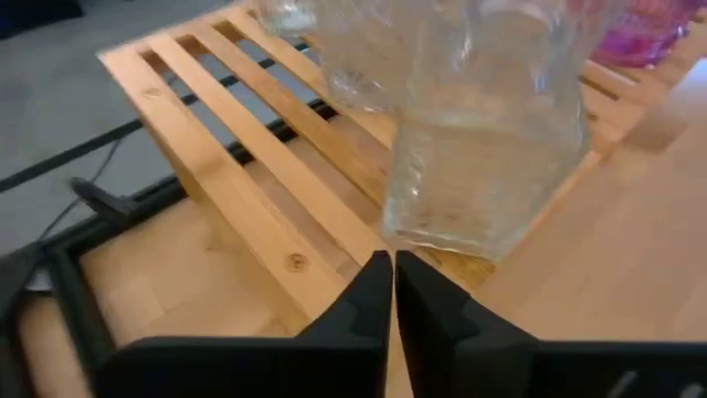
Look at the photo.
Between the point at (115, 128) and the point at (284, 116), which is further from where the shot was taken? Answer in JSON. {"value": "point at (115, 128)"}
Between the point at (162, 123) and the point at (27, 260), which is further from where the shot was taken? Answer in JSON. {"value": "point at (27, 260)"}
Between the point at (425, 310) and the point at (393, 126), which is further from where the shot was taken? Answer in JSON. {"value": "point at (393, 126)"}
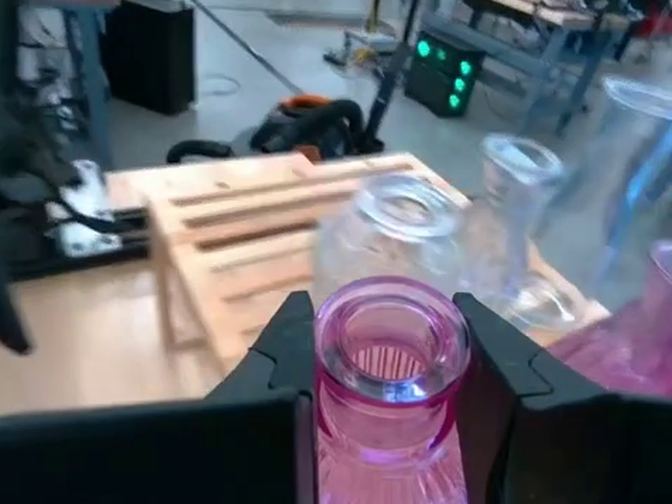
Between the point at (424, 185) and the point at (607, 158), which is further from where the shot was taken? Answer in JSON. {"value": "point at (607, 158)"}
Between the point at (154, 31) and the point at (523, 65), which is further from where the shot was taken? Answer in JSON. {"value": "point at (523, 65)"}
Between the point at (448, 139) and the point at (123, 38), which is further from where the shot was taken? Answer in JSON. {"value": "point at (448, 139)"}
